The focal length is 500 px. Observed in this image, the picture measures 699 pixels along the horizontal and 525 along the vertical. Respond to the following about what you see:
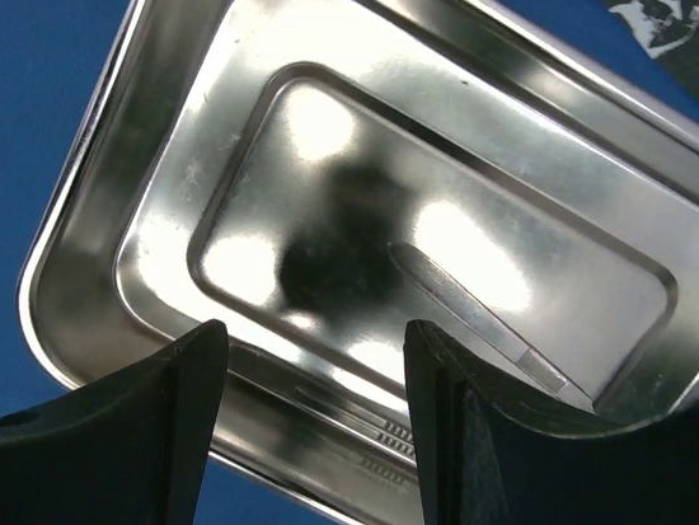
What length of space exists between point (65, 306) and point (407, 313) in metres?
0.121

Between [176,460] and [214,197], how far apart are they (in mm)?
111

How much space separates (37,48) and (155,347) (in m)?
0.116

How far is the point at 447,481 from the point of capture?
95 millimetres

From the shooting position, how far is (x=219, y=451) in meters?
0.161

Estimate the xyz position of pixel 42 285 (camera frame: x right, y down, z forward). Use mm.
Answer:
(-95, 7, 152)

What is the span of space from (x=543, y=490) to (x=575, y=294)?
0.498 feet

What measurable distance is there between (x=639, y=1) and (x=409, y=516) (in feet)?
0.658

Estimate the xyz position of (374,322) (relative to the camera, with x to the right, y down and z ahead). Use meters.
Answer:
(0.010, 0.023, 0.195)

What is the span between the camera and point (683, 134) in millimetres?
138

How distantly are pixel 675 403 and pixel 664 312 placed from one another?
3.9 cm

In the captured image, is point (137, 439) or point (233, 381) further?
point (233, 381)

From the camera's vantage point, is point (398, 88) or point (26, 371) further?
point (26, 371)

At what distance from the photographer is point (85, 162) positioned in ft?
0.465

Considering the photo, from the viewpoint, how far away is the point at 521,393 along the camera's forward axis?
87 mm

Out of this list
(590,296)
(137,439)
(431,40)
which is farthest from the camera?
(590,296)

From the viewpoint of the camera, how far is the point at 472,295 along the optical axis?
19.2cm

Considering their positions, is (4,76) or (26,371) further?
(26,371)

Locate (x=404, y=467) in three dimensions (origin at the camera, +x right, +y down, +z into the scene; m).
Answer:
(0.023, 0.085, 0.206)

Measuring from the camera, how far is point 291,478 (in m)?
0.165

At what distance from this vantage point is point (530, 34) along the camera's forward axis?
13.2 centimetres

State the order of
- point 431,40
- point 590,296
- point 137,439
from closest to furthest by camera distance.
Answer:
1. point 137,439
2. point 431,40
3. point 590,296

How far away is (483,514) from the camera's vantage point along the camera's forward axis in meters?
0.074
